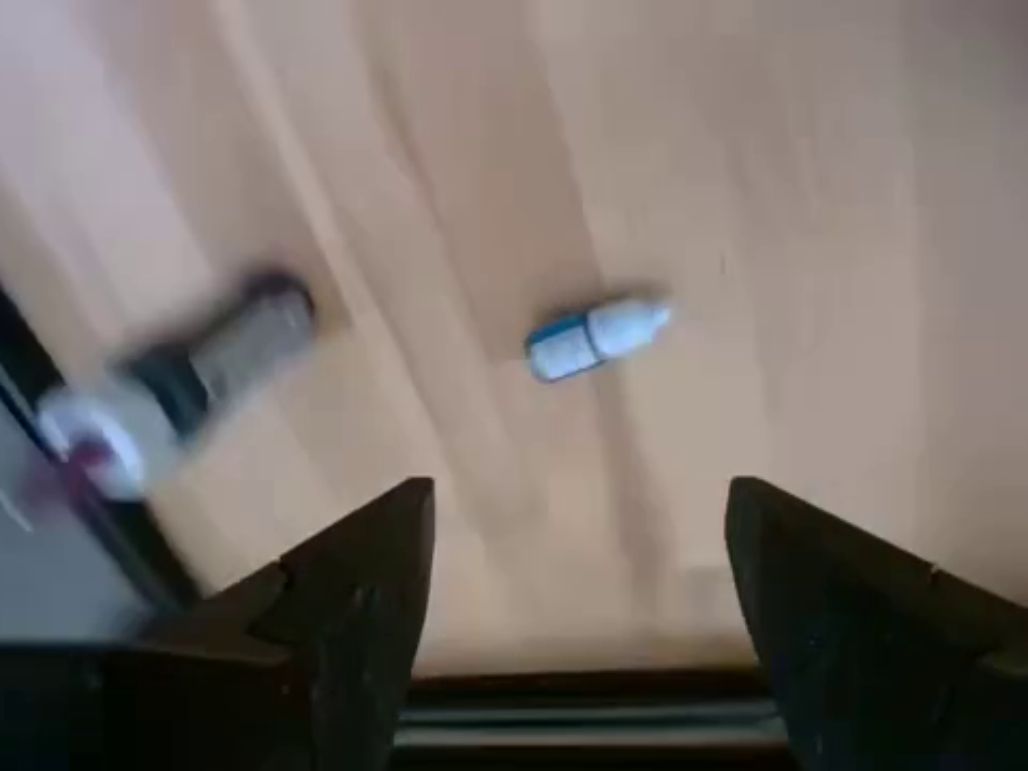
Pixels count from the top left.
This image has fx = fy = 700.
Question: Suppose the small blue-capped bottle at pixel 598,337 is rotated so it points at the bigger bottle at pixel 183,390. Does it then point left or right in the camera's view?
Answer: left

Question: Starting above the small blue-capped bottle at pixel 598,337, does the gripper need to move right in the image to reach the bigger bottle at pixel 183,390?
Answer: no

